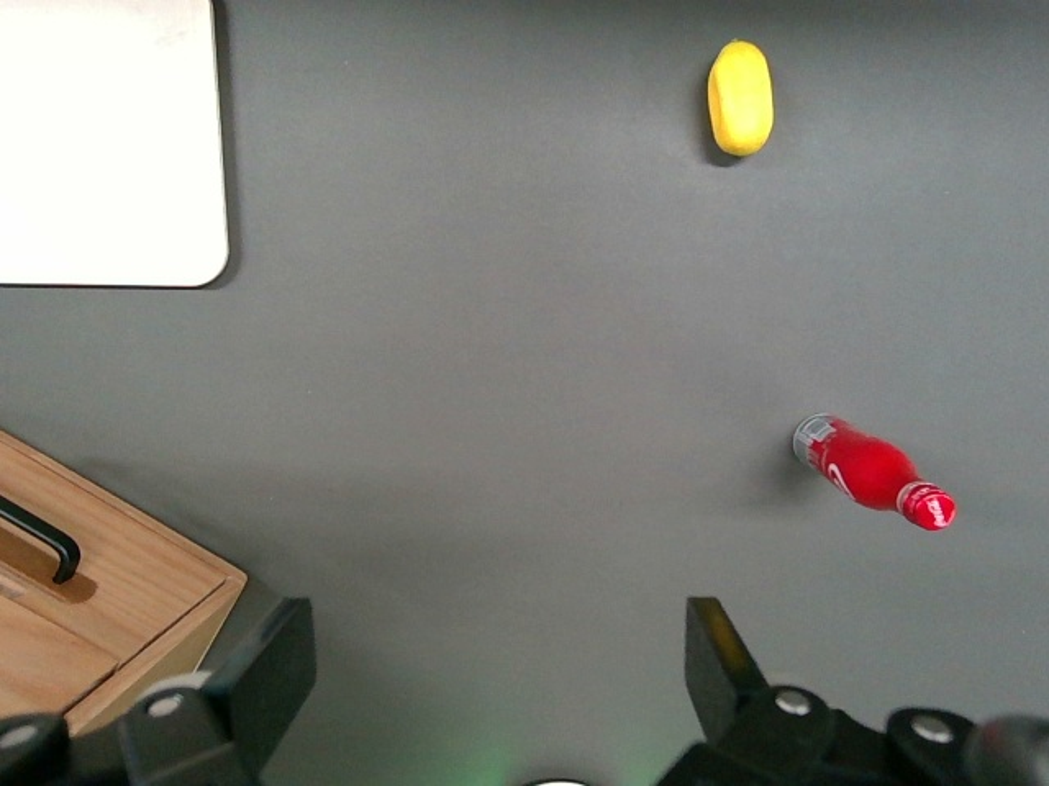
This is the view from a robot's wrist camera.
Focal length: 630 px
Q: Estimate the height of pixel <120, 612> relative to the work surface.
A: ~11.7 centimeters
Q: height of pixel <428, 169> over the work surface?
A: ~0.0 centimeters
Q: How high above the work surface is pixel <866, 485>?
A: ~12.8 centimeters
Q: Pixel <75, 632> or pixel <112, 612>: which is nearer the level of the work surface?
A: pixel <112, 612>
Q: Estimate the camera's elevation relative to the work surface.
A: ~57.1 centimeters
